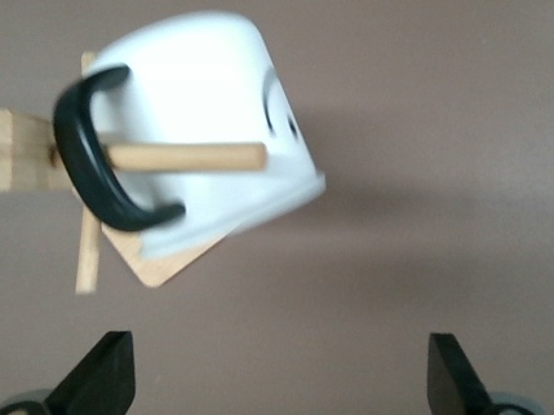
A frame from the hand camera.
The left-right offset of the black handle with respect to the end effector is 6.2 centimetres to the left.
